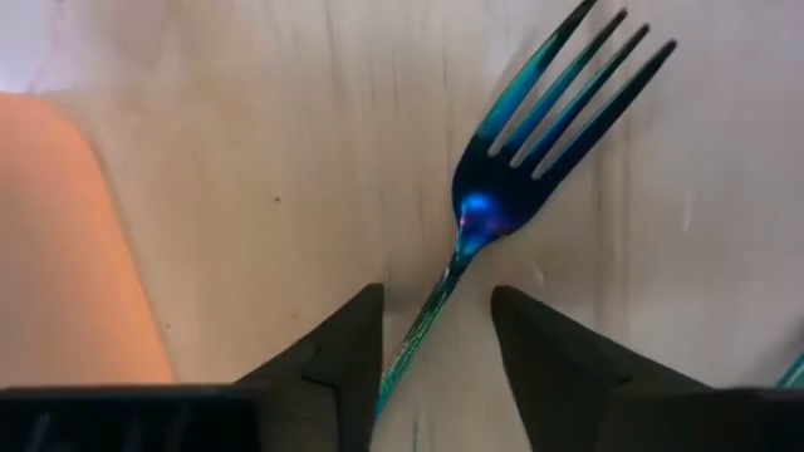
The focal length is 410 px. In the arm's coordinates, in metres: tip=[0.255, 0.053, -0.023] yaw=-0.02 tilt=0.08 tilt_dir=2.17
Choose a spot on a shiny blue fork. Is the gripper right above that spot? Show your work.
Shiny blue fork: pixel (500, 195)
Going straight down, the gripper lands at: (443, 300)
Offset right in the picture ≈ 0.011 m
Offset up in the picture ≈ 0.032 m
Picture right, in the arm's axes = (cos(yaw), sin(yaw)) = (cos(-0.02), sin(-0.02)) = (1.000, -0.020)
Picture up, in the arm's axes = (-sin(yaw), cos(yaw)) = (0.020, 1.000)
Move = offset right × picture right + offset up × picture up = 0.011 × (1.000, -0.020) + 0.032 × (0.020, 1.000) = (0.012, 0.032) m
Target = tip + move = (0.255, 0.053) + (0.012, 0.032) = (0.267, 0.085) m
Distance to move = √(0.012² + 0.032²) = 0.034 m
Lined up (within 0.02 m)? 0.034 ≥ 0.02, so no
